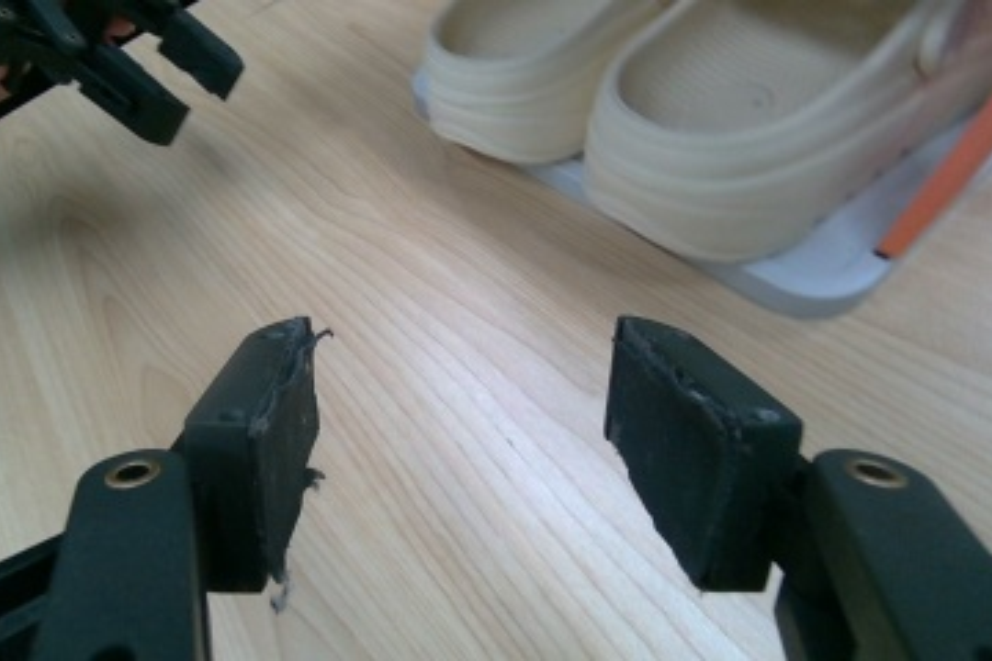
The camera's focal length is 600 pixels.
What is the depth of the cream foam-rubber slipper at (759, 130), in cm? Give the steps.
True size ≈ 12.8 cm
Opposite edges: (591, 130), (935, 130)
Size in the image = 935 - 591 = 344 px
Depth = focal length · true size / size in the image = 600 · 12.8 / 344 = 22.3 cm
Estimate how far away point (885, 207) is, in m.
0.21
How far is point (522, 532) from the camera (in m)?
0.19
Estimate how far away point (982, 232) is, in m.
0.21
